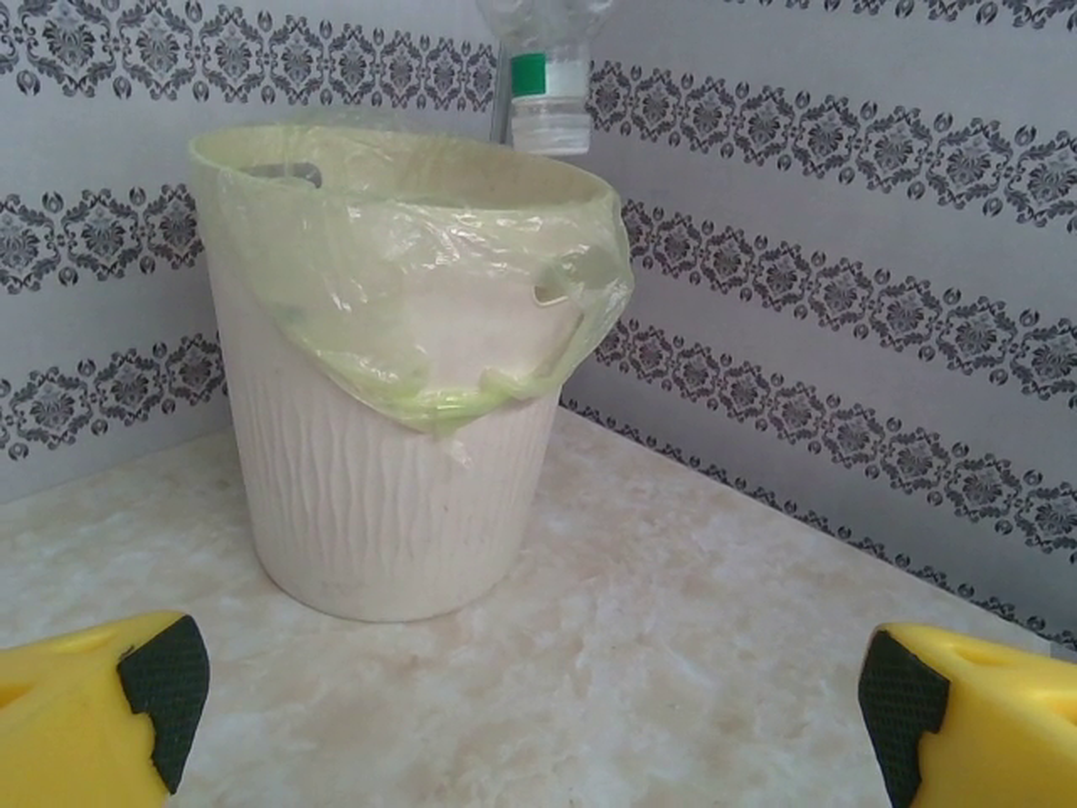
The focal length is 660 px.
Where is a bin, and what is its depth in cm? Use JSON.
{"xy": [413, 285], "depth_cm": 32.3}
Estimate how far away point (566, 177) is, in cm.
49.2
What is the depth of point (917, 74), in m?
0.548
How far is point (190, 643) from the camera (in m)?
0.091
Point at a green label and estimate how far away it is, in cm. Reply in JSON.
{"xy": [529, 68], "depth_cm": 34.0}
